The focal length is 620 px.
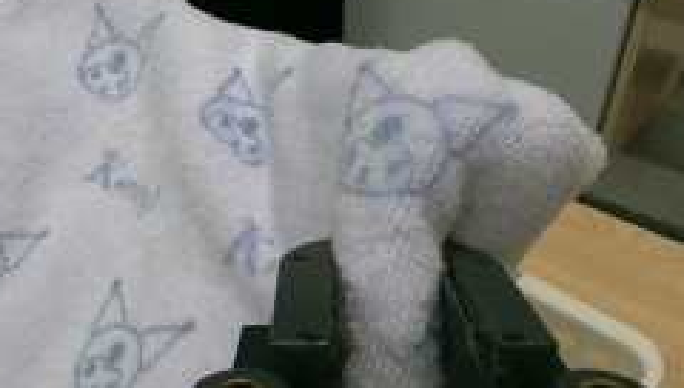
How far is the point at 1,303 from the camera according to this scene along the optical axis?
0.122m

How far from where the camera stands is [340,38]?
1458mm

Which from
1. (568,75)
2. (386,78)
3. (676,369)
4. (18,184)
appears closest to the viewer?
(386,78)

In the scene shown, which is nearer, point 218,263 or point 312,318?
point 312,318

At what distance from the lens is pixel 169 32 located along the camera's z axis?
0.160 metres

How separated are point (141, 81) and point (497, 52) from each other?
4.405 ft

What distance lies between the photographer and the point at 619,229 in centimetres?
41.4

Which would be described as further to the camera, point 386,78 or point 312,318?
point 386,78

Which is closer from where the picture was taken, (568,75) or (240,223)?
(240,223)

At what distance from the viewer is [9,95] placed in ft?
0.522

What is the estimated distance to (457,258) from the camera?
9.4 cm

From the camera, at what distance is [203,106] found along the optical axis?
0.141 metres

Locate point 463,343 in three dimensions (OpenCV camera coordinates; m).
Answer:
(0.016, 0.019, 0.079)

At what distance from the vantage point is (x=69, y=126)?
0.153 m

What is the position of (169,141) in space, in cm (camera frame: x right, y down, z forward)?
(-3.8, -1.2, 13.9)

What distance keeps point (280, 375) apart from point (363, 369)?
1.7cm

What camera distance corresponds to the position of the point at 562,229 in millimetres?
416

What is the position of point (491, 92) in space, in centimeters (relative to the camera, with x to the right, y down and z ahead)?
(2.2, -1.5, 9.5)

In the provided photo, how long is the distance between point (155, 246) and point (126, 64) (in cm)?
6.0

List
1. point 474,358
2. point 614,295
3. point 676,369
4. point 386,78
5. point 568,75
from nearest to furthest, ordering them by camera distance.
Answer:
1. point 474,358
2. point 386,78
3. point 676,369
4. point 614,295
5. point 568,75

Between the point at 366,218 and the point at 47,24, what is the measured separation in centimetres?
12.1

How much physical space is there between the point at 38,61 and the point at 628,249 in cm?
36.0
